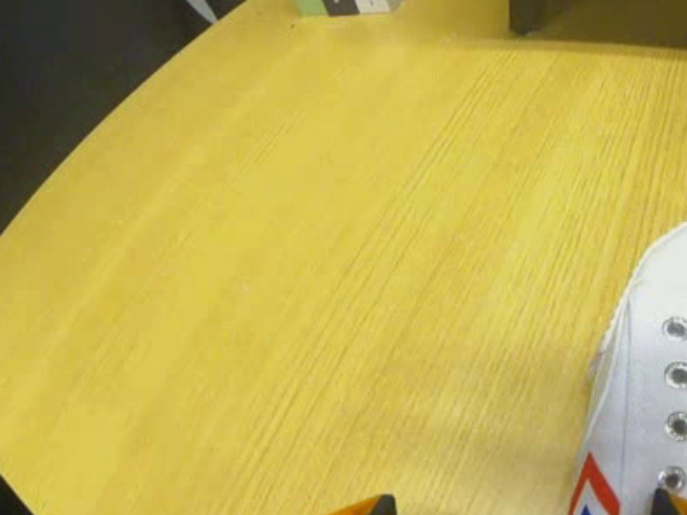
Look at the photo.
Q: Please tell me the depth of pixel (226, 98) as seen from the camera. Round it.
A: approx. 41 centimetres
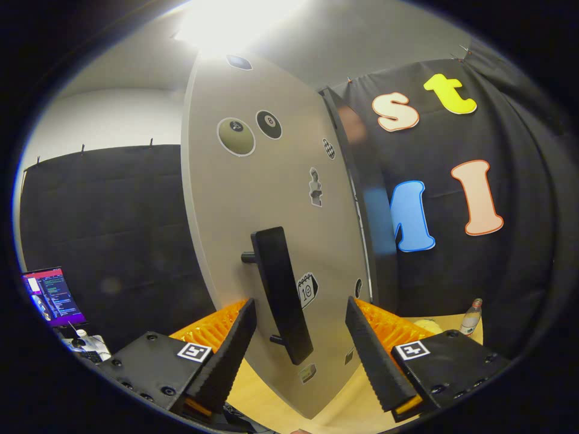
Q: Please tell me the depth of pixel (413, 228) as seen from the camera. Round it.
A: approx. 59 centimetres
